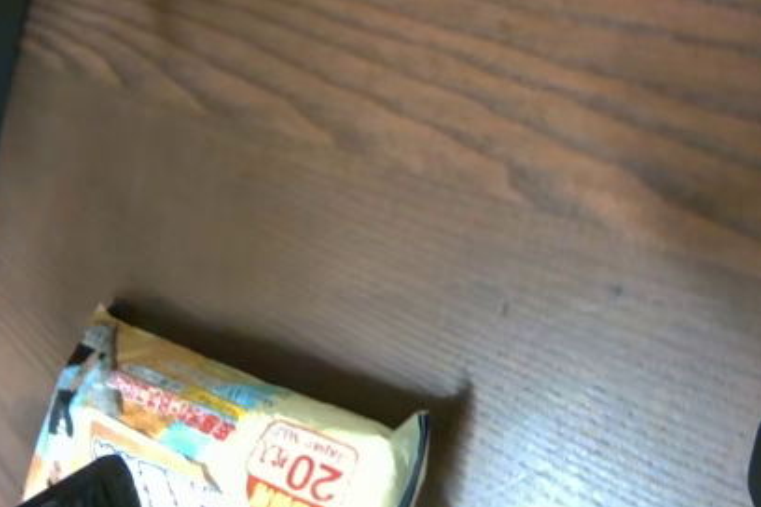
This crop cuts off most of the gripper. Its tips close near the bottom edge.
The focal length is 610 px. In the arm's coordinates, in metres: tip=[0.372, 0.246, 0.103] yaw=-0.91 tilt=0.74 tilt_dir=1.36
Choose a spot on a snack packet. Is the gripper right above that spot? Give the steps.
Snack packet: at (276, 479)
Where the gripper would land: (604, 417)
Error right in the picture ≈ -0.100 m
Error up in the picture ≈ -0.024 m
Picture right, in the arm's axes = (cos(yaw), sin(yaw)) = (cos(-0.91), sin(-0.91)) = (0.614, -0.790)
Picture up, in the arm's axes = (-sin(yaw), cos(yaw)) = (0.790, 0.614)
Move = error right × picture right + error up × picture up = -0.100 × (0.614, -0.790) + (-0.024) × (0.790, 0.614) = (-0.080, 0.064) m
New position = tip + move = (0.372, 0.246) + (-0.080, 0.064) = (0.292, 0.310) m
Distance to move = √((-0.080)² + 0.064²) = 0.102 m
Lined up (within 0.02 m)? 0.102 ≥ 0.02, so no
